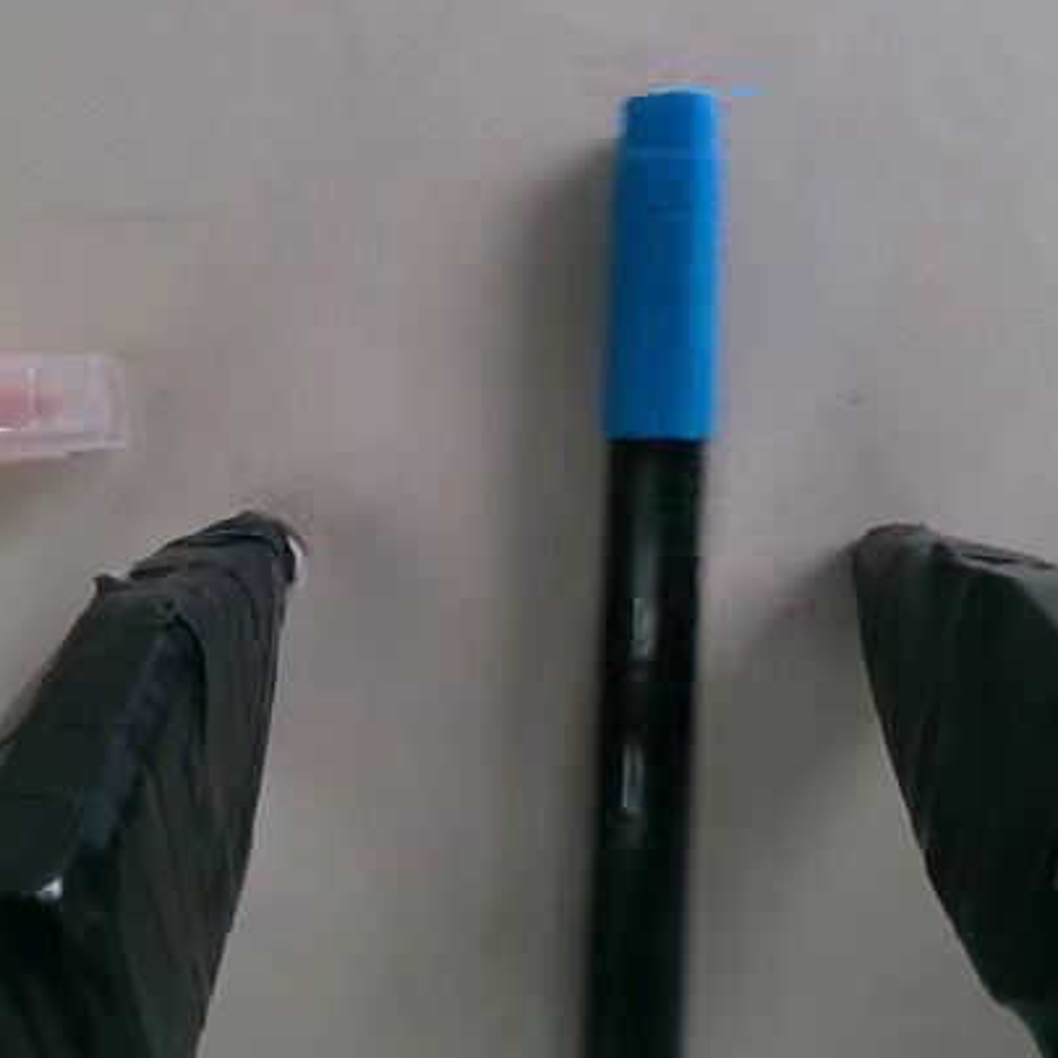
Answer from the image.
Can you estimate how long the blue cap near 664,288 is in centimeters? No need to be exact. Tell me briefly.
The actual length of the blue cap near 664,288 is close to 3cm.
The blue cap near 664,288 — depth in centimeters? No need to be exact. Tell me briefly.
The depth of the blue cap near 664,288 is 10cm.
